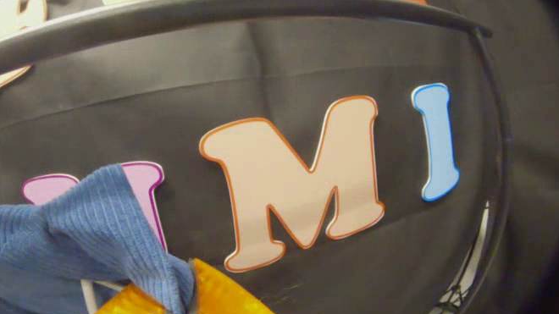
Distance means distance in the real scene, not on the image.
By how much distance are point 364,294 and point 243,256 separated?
0.34 meters

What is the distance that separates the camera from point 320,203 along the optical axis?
1.611 ft

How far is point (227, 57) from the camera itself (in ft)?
1.45

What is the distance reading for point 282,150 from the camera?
45.8 cm

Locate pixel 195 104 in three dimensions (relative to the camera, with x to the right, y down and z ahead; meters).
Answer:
(-0.136, -0.099, 0.423)

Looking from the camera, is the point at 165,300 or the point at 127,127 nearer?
the point at 165,300

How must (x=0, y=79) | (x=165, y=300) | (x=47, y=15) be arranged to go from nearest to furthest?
(x=165, y=300), (x=0, y=79), (x=47, y=15)

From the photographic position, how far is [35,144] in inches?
13.26

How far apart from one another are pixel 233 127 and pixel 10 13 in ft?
1.94

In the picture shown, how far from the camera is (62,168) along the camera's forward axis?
0.36m

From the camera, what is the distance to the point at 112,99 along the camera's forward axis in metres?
0.38

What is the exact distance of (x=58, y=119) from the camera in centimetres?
35.2

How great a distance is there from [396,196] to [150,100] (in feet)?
1.79

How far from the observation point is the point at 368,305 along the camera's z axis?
54.9 cm

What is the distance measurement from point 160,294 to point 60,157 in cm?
42.8

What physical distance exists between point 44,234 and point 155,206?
335 mm

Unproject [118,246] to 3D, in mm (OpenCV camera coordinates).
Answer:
(-67, 47, 97)

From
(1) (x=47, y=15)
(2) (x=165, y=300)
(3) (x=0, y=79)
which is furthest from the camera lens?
(1) (x=47, y=15)

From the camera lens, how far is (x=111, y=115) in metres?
0.38

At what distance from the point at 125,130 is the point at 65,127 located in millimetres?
119

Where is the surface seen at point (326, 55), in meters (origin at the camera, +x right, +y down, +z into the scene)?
(0.108, -0.220, 0.502)

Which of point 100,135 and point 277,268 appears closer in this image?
point 100,135
